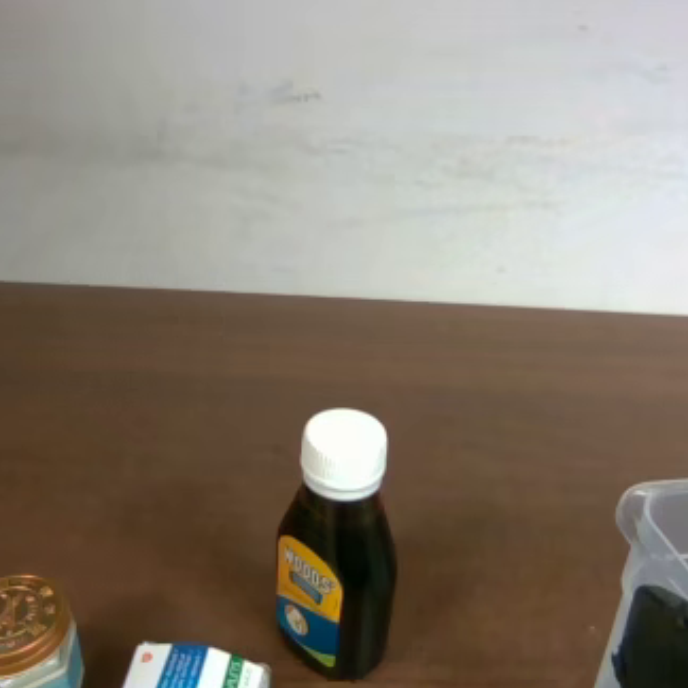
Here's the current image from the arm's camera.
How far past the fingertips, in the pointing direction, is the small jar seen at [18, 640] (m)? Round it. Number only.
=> 0.10
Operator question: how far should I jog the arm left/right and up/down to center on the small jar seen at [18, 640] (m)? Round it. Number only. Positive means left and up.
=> (0.10, -0.11)
